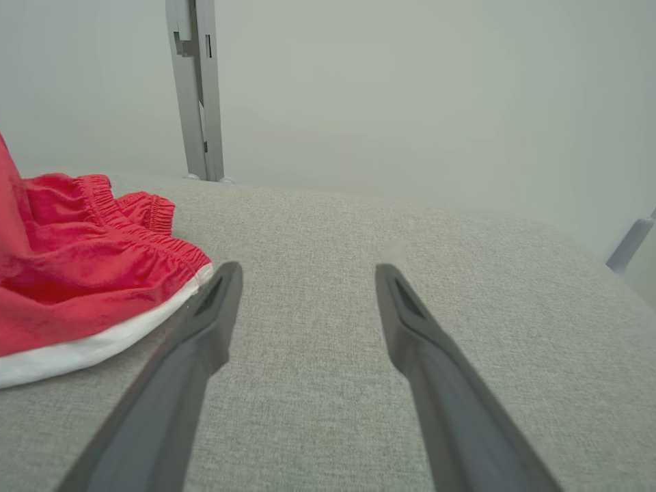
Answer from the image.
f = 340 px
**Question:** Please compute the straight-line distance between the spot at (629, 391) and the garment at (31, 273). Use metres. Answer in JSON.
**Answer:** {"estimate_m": 0.363}

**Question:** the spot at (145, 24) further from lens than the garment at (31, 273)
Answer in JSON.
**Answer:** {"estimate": true}

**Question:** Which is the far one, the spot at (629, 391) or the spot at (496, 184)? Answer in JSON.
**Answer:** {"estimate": "spot at (496, 184)"}

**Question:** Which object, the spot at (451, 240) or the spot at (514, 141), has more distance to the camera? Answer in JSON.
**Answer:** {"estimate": "spot at (514, 141)"}

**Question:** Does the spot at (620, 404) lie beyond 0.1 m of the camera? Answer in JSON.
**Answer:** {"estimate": true}

